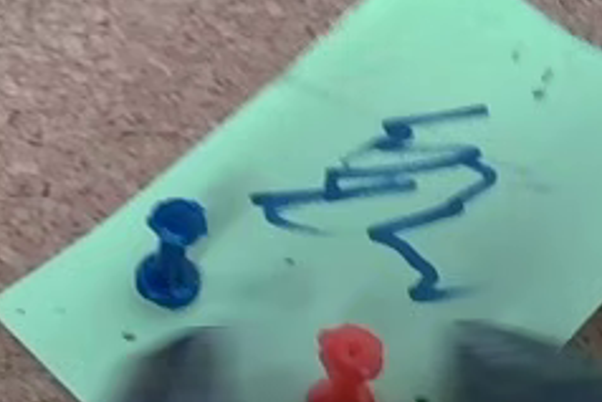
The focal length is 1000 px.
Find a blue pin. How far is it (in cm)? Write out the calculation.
Pixel: (165, 279)
Edge pixels: (163, 307), (177, 199)
Span in pixels = √((177 − 163)² + (307 − 199)²) = 109 px
Actual span ≈ 1.2 cm
Distance from the camera = focal length × actual span / span in pixels = 1000 × 1.2 / 109 = 11.0 cm
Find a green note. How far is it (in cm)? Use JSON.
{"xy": [454, 165], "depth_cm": 11.9}
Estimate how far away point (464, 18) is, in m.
0.13
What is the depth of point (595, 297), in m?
0.11
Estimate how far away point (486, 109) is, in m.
0.12
